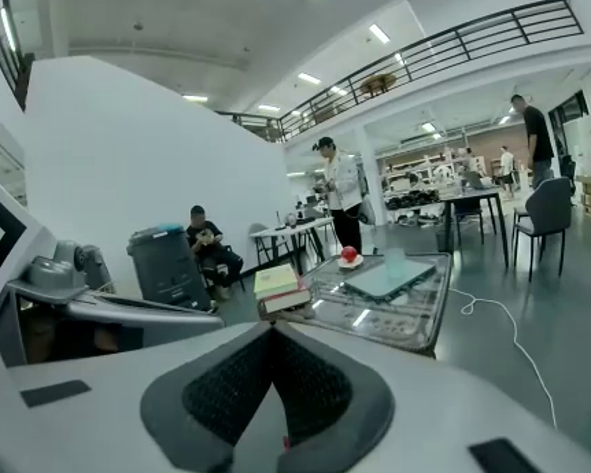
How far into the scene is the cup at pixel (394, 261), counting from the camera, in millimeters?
Roughly 754 millimeters.

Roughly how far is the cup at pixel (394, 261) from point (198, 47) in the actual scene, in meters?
roughly 6.457 meters

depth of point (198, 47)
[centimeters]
Roughly 376.9 centimeters from the viewpoint.

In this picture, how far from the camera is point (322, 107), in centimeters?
Estimated at 486.7 centimeters.

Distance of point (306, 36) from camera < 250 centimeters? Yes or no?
no

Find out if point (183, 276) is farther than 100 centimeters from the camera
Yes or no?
yes

